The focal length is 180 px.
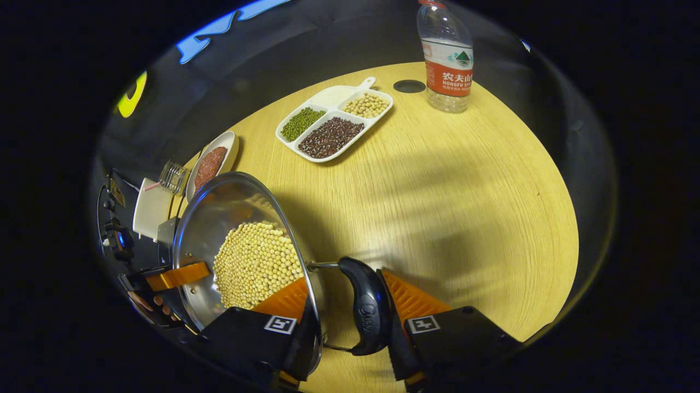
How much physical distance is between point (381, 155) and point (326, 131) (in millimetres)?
88

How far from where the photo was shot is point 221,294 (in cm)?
18.0

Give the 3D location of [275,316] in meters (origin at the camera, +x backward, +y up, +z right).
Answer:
(-0.064, -0.066, -0.038)

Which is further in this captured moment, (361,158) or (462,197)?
(361,158)

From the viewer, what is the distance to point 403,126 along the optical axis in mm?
200

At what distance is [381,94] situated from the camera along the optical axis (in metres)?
0.22

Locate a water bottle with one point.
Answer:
[445, 60]

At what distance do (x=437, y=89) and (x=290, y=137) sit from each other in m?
0.22

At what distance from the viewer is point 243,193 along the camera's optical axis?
0.17 m

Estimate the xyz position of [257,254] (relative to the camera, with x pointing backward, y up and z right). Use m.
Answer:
(-0.189, -0.076, -0.117)

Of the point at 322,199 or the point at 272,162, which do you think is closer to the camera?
the point at 322,199

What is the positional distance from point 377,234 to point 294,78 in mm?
444

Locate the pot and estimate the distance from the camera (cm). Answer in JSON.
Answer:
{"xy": [219, 213], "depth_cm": 19.9}

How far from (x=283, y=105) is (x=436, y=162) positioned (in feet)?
1.22

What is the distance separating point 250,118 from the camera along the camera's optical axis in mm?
380

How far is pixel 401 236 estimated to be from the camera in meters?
0.15

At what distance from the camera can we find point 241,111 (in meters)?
0.37

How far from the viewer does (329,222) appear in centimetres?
17.7

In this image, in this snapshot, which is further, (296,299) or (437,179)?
(437,179)
